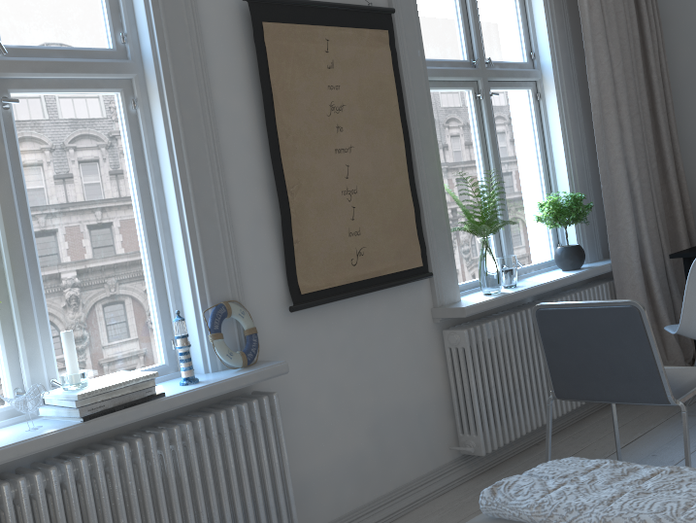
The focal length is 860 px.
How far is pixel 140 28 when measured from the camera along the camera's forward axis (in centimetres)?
284

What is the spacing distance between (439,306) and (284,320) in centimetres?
83

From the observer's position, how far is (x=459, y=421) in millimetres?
3697

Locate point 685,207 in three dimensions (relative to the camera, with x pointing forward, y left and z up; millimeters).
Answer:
(4835, -1919, 306)

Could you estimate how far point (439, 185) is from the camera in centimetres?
374

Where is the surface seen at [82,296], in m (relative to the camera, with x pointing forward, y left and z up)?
(2.72, 0.83, -0.11)

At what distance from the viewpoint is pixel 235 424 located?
276 centimetres

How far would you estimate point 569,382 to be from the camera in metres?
3.00

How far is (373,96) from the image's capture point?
3457 mm

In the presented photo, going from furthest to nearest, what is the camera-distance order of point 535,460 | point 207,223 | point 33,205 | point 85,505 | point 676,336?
1. point 676,336
2. point 535,460
3. point 207,223
4. point 33,205
5. point 85,505

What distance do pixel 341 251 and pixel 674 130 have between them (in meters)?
2.52

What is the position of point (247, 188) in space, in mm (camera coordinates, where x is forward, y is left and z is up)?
(3039, 355, 258)

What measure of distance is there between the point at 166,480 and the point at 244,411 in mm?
326

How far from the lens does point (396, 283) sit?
347cm

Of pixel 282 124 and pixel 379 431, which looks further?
pixel 379 431

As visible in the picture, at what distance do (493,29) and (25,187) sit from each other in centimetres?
262

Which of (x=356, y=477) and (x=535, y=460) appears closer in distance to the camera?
(x=356, y=477)

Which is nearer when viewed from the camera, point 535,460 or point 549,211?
point 535,460

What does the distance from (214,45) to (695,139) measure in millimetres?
3114

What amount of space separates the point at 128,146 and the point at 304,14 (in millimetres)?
864

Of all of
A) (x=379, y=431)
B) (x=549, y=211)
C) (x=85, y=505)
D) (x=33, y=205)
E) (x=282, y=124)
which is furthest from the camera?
(x=549, y=211)

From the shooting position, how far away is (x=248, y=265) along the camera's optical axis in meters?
3.02

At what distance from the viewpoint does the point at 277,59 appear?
3.11 meters
